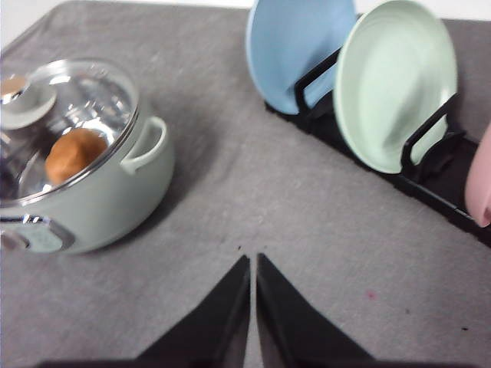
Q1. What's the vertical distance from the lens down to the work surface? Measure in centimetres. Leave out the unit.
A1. 38.9

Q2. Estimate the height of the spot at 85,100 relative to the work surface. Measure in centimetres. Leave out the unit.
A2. 9.5

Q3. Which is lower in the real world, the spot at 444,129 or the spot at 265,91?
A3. spot at 444,129

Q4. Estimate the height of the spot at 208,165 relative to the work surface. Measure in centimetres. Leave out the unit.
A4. 0.0

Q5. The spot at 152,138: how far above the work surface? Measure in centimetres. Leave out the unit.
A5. 10.6

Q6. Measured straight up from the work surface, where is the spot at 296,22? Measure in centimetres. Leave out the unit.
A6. 12.1

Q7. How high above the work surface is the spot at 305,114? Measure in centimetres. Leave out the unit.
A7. 2.9

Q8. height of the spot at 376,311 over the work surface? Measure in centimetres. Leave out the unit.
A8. 0.0

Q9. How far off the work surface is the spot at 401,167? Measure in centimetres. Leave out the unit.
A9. 3.5

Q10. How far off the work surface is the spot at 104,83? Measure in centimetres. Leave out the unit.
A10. 11.9

